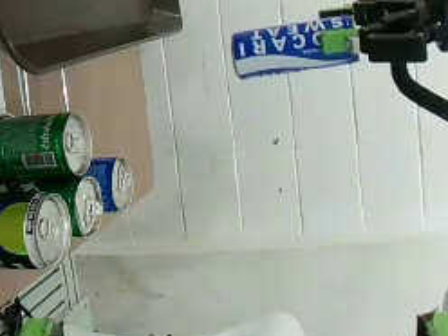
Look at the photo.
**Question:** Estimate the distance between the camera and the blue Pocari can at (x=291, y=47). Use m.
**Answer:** approximately 0.652 m

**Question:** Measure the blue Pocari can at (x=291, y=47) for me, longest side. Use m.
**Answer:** approximately 0.127 m

